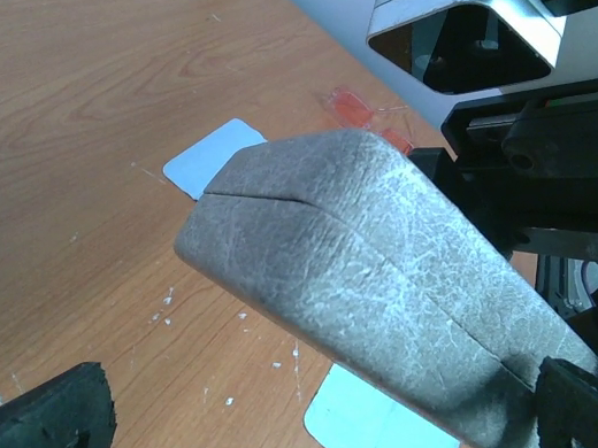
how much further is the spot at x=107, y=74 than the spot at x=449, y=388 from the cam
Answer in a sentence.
The difference in camera distance, the spot at x=107, y=74 minus the spot at x=449, y=388, is 35.5cm.

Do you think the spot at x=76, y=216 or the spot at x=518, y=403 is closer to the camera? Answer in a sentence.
Checking the spot at x=76, y=216 against the spot at x=518, y=403, the one with less depth is the spot at x=518, y=403.

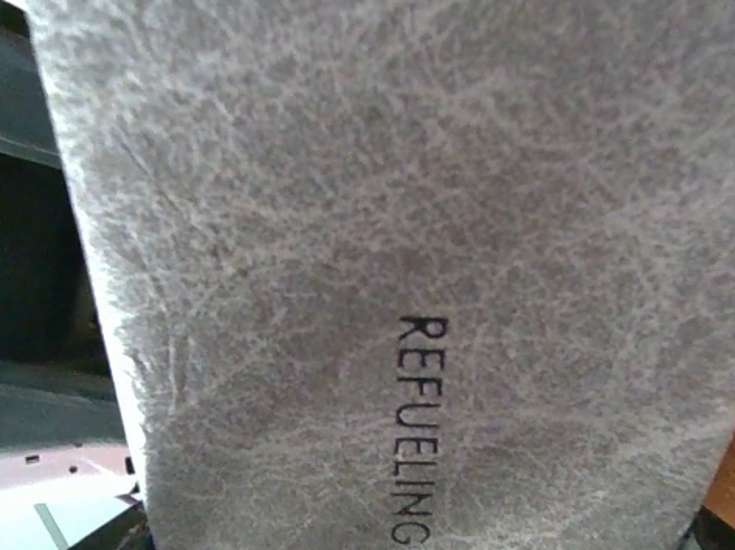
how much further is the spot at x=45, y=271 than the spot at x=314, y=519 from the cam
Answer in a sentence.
The difference in camera distance, the spot at x=45, y=271 minus the spot at x=314, y=519, is 7.6cm.

